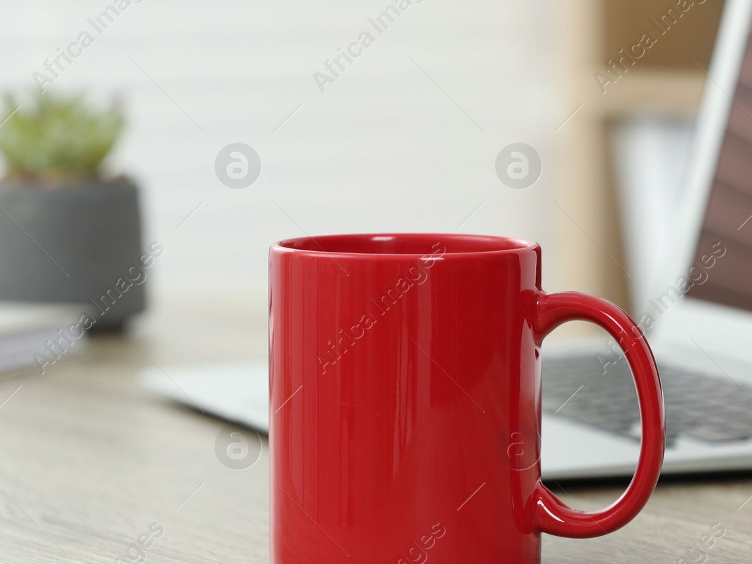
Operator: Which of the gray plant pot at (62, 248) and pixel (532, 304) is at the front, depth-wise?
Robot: Pixel (532, 304), it seems.
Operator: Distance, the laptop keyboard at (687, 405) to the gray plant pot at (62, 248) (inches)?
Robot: About 15.7 in.
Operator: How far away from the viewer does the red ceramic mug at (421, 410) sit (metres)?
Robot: Estimated at 0.506 m.
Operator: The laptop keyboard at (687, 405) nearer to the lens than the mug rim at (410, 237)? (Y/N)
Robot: N.
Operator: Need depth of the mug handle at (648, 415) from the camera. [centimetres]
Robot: 50.7 cm from the camera.
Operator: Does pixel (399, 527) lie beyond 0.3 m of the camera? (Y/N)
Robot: Y.
